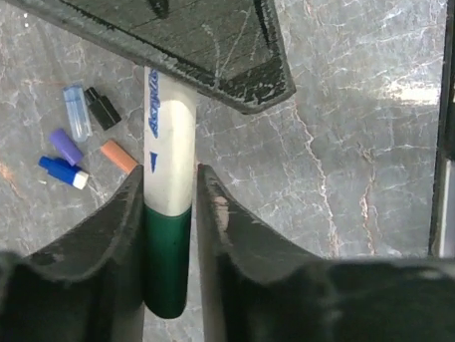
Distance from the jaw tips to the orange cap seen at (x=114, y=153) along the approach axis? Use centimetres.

The approach-axis offset between the TCP and the orange cap seen at (x=114, y=153) is 10.9 centimeters.

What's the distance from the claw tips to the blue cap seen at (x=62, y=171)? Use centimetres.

The separation between the fingertips and the blue cap seen at (x=62, y=171) measures 21.3 centimeters.

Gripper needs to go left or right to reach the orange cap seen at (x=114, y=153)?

The lateral correction needed for the orange cap seen at (x=114, y=153) is to the left.

